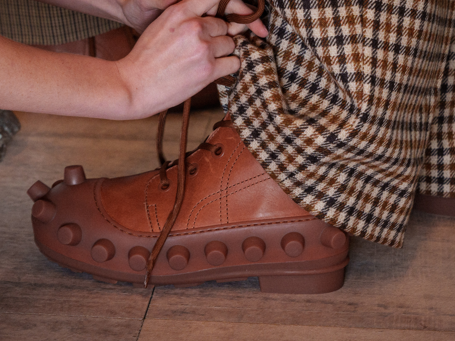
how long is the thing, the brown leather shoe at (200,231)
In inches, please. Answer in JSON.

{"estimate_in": 11.8}

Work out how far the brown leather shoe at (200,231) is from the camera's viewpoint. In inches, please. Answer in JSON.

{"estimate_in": 32.1}

